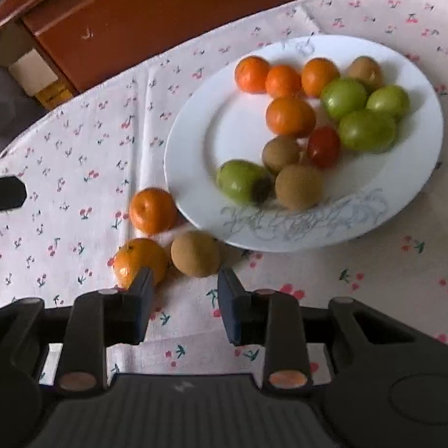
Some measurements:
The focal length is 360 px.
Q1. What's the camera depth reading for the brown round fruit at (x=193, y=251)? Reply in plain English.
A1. That's 20.2 centimetres.

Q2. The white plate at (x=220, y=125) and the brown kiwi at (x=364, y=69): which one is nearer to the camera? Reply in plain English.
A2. The brown kiwi is closer to the camera.

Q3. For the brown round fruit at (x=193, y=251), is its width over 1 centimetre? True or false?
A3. true

